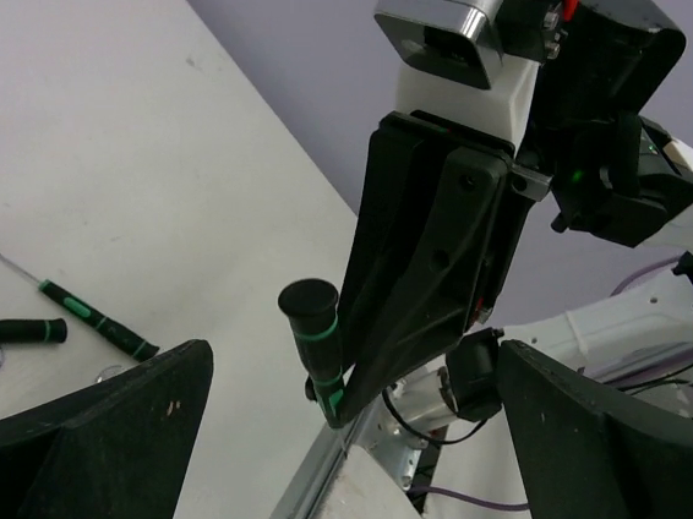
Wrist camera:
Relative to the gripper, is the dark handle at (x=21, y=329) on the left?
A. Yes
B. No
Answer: A
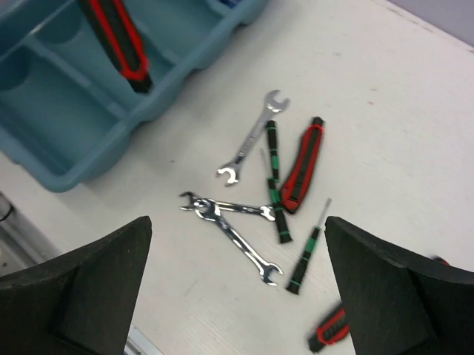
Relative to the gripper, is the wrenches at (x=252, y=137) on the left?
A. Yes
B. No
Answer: B
